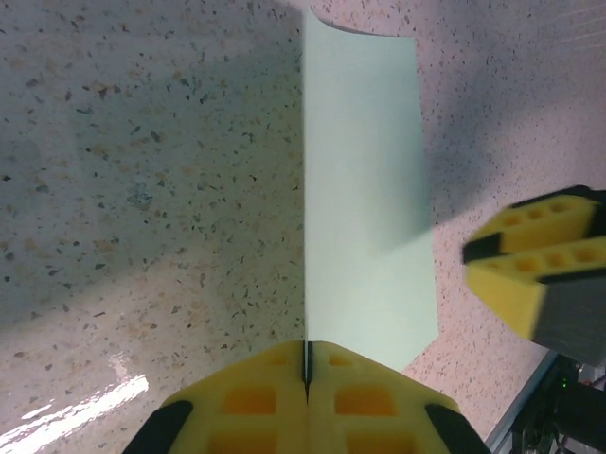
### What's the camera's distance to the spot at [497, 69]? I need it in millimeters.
270mm

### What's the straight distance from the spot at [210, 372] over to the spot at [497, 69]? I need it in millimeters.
280mm

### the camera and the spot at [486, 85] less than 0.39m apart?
Yep

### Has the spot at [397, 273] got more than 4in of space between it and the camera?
Yep

